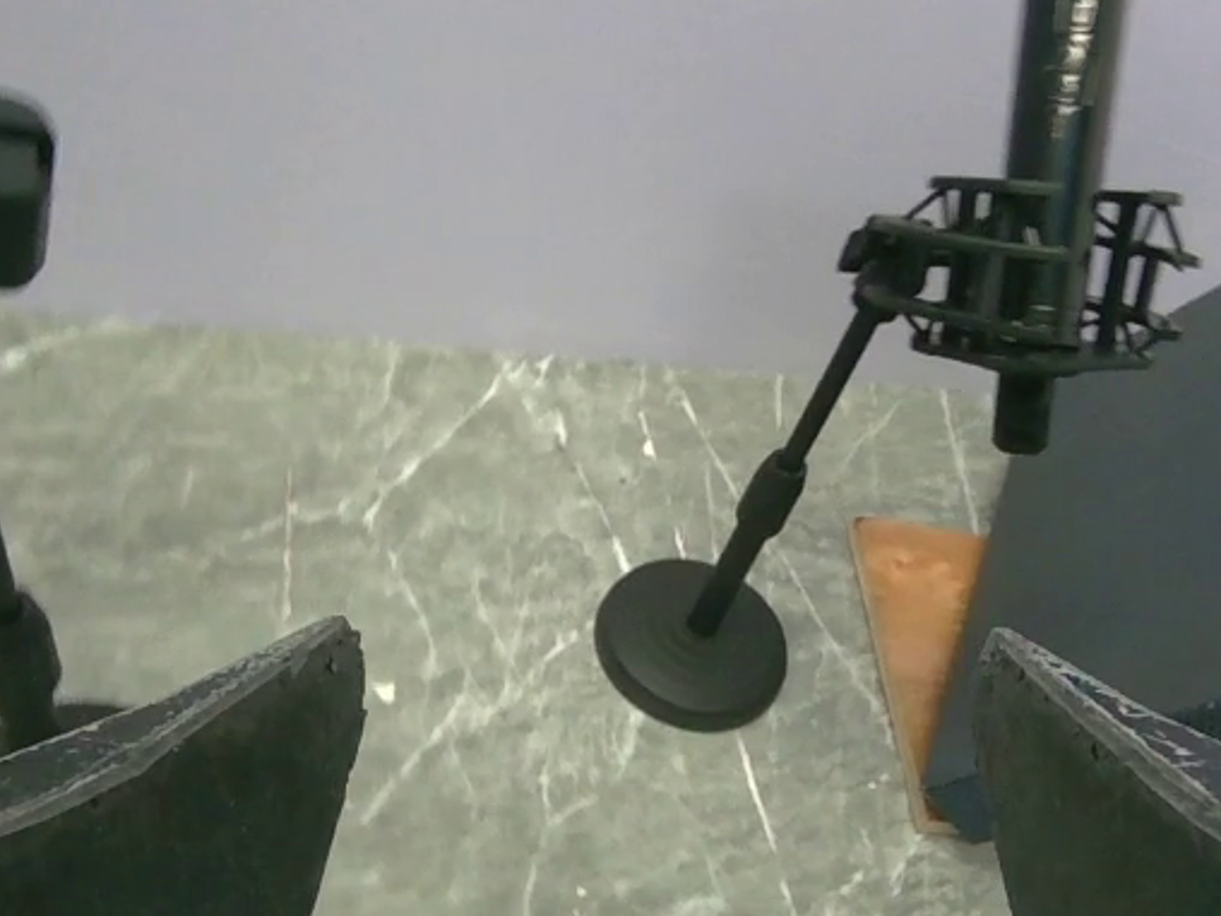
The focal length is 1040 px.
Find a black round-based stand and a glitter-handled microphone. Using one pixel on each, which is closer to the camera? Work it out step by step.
Black round-based stand: pixel (700, 681), depth ≈ 55.2 cm
Glitter-handled microphone: pixel (1027, 256), depth ≈ 32.1 cm
Compare the depths: 32.1 < 55.2
Closer: glitter-handled microphone
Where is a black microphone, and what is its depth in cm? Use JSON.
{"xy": [1068, 20], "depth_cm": 32.6}
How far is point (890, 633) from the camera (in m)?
0.630
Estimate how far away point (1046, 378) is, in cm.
34.7
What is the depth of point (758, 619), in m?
0.595
